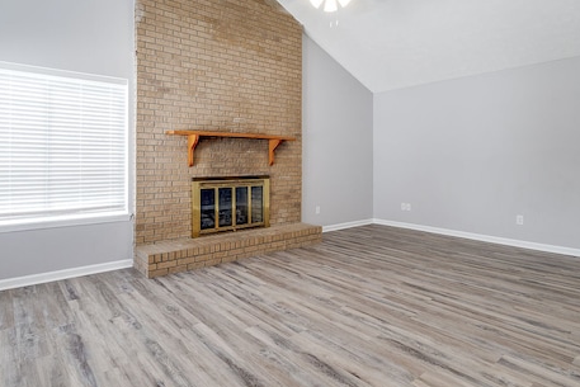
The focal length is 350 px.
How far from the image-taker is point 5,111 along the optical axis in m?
2.87

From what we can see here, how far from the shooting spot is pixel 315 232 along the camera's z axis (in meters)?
4.90

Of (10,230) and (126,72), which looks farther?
(126,72)

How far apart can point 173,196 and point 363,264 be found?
2299mm

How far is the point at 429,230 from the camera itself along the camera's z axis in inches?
234

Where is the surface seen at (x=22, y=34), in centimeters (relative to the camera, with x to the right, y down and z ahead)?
(-242, -143, 282)

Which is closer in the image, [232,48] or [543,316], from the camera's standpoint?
[543,316]

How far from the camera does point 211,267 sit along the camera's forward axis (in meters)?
3.77

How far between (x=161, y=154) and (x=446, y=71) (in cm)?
438

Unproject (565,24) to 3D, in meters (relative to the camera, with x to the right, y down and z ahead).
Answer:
(3.03, -1.89, 4.00)

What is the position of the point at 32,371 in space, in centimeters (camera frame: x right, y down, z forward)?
(-141, 97, 185)

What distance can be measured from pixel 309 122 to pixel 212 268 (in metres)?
2.83

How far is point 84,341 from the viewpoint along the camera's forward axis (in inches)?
85.3

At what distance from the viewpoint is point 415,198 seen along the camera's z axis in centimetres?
608

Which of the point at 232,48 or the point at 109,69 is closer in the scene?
the point at 109,69

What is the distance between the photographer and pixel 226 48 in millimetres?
4296

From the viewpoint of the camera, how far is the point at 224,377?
1.89 m

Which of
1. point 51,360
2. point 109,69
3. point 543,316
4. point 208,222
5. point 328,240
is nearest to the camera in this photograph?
point 51,360

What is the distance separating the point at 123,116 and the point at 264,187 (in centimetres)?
205

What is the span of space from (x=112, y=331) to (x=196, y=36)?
3.29 m

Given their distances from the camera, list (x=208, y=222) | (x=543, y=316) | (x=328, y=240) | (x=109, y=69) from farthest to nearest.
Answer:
(x=328, y=240) → (x=208, y=222) → (x=109, y=69) → (x=543, y=316)

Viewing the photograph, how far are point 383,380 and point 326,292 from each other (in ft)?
4.00

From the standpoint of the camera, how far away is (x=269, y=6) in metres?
4.71
